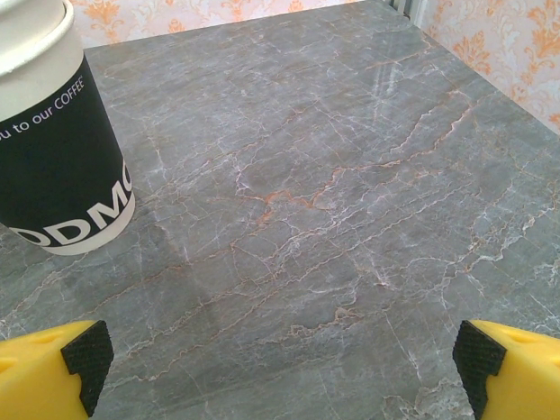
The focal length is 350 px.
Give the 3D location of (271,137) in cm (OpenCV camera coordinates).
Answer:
(-0.6, -5.3, 25.6)

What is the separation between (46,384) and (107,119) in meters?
0.14

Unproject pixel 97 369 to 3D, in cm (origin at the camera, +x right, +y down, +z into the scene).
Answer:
(-4.6, 4.0, 8.9)

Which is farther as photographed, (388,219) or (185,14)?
(185,14)

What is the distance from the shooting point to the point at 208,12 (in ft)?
1.29

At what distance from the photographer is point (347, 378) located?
5.99 inches

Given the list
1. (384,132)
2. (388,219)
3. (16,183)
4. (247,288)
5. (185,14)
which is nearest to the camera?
(16,183)

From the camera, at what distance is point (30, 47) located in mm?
118

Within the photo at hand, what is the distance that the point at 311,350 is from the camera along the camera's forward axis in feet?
0.53

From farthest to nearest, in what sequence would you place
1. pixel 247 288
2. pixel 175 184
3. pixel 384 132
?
pixel 384 132
pixel 175 184
pixel 247 288

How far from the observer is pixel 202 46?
0.35m

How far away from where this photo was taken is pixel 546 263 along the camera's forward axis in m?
0.18

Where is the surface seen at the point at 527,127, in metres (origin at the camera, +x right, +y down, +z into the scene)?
(0.179, -0.060, 0.251)

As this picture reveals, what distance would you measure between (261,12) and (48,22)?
33.4 centimetres

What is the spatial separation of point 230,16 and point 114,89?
0.18 metres

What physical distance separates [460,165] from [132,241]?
0.21 meters

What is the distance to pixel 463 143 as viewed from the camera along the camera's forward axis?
0.24 meters

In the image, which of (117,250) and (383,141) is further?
(383,141)

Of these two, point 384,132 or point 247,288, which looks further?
point 384,132

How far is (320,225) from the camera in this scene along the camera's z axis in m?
0.20

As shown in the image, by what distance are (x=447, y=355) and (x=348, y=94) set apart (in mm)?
206

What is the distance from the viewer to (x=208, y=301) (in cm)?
17.7

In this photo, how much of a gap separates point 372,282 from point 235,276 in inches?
2.79
